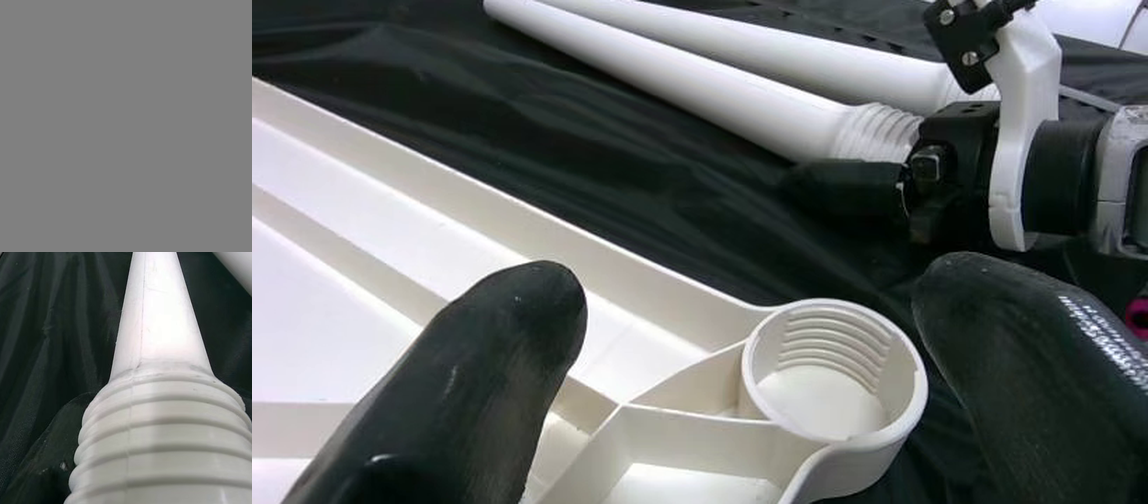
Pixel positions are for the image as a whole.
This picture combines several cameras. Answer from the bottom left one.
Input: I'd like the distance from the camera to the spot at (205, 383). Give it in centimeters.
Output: 6.0 cm
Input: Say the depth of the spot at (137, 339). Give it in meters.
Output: 0.077 m
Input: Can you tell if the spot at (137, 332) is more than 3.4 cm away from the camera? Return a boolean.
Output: true
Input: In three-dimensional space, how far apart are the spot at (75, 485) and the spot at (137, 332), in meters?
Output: 0.051 m
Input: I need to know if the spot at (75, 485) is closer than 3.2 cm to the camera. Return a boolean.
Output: false
